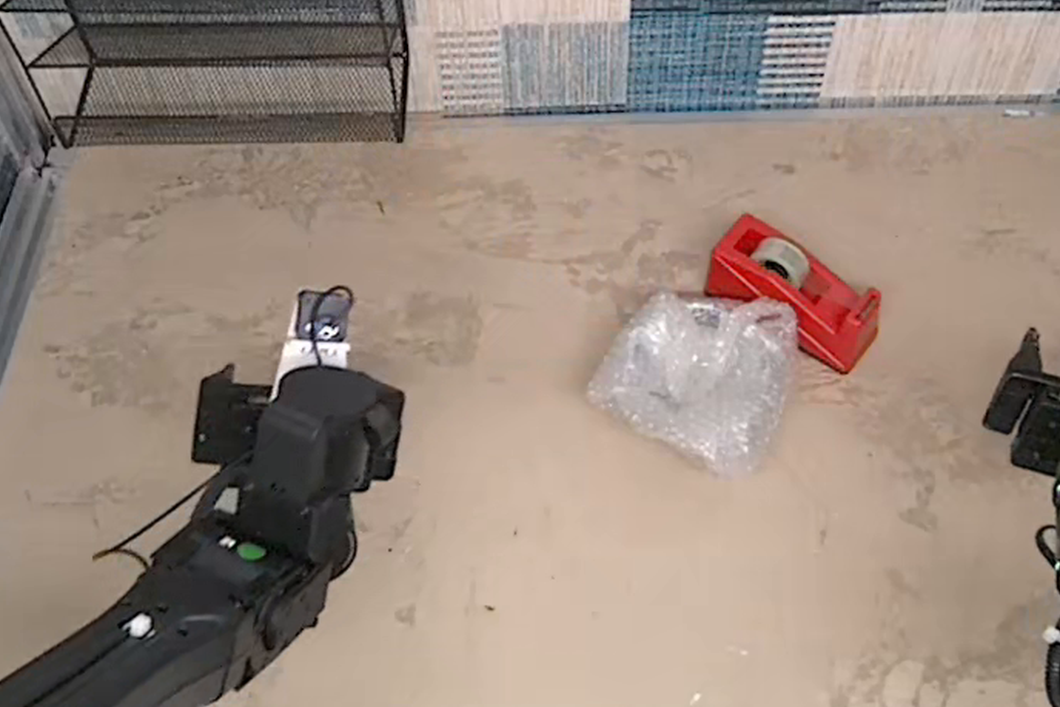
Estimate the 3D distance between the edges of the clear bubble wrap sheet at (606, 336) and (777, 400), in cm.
15.2
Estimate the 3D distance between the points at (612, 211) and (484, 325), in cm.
18.5
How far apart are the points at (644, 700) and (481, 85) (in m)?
0.643
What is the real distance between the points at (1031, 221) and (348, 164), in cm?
67.4
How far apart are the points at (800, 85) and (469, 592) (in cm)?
64.8
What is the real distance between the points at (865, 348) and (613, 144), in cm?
33.8
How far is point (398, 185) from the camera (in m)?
1.180
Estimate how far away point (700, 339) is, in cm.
99.1
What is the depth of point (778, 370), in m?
0.954
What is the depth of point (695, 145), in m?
1.242
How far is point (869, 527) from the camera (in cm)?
94.5
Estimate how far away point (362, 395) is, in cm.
68.3
